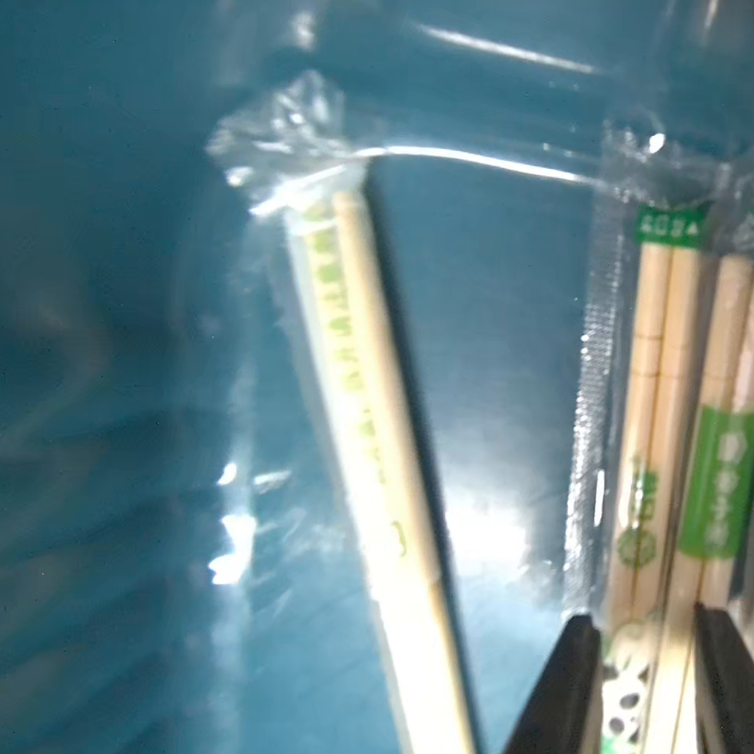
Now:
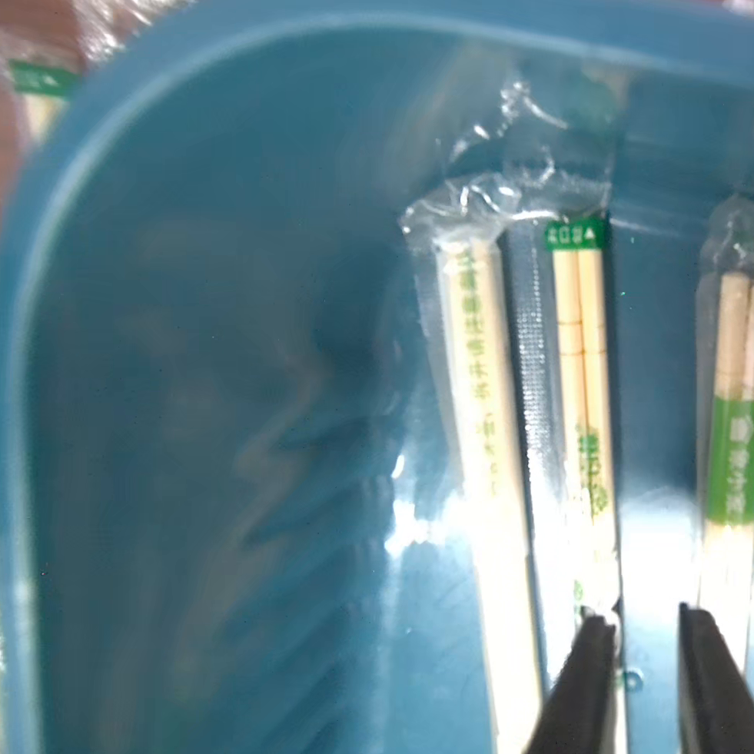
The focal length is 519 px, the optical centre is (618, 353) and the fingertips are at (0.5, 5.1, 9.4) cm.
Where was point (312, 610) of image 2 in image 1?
[107, 659]
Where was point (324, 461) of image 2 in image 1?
[113, 465]
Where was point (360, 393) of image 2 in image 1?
[161, 377]
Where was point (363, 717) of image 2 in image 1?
out of view
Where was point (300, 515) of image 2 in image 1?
[78, 533]
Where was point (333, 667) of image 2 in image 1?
[151, 724]
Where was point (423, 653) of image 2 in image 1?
[280, 696]
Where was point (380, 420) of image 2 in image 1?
[193, 412]
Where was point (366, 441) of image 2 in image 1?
[174, 440]
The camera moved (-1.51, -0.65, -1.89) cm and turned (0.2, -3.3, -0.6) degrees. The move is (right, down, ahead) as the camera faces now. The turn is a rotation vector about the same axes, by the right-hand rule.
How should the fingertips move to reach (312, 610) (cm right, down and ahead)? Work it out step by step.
In image 1: (107, 659)
Lens distortion: small
Corrected for the turn = (107, 659) rotated by (-0.2, 3.3, 0.6) degrees = (159, 640)
Shift in x = 159 - 312 = -153 px
Pixels from centre = 159 - 618 = -459 px
Depth = (focal length × move right - pixels from centre × move ahead) / shift = (519 × (-1.51) - (-459) × (-1.89)) / (-153) = (-783.69 - 867.51) / (-153) = -1651.2 / (-153) = 10.8 cm
Right of the camera ≈ -6.4 cm
Down from the camera ≈ 5.0 cm
From the fingertips = (right, down, depth) - fingertips = (-6.4, 5.0, 10.8) - (0.5, 5.1, 9.4) = (-6.9, -0.1, 1.4) cm
Would the fingertips close on that exact spot? no
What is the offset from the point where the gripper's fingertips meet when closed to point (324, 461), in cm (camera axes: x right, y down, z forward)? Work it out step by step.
In image 1: (113, 465)
Lens distortion: small
Corrected for the turn = (113, 465) rotated by (-0.2, 3.3, 0.6) degrees = (167, 456)
Shift in x = 167 - 324 = -157 px
Pixels from centre = 167 - 618 = -451 px
Depth = (focal length × move right - pixels from centre × move ahead) / shift = (519 × (-1.51) - (-451) × (-1.89)) / (-157) = (-783.69 - 852.39) / (-157) = -1636.08 / (-157) = 10.4 cm
Right of the camera ≈ -5.9 cm
Down from the camera ≈ 2.0 cm
From the fingertips = (right, down, depth) - fingertips = (-5.9, 2.0, 10.4) - (0.5, 5.1, 9.4) = (-6.4, -3.1, 1.0) cm
Would the fingertips close on that exact spot? no
